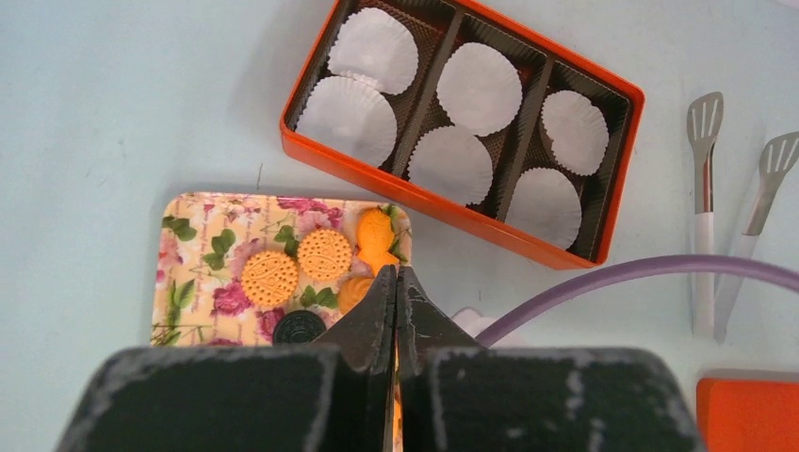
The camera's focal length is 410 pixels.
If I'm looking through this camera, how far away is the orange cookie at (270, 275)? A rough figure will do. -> 35 cm.
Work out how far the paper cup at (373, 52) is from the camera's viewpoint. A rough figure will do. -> 41 cm.
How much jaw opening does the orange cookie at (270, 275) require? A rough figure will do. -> 5 cm.
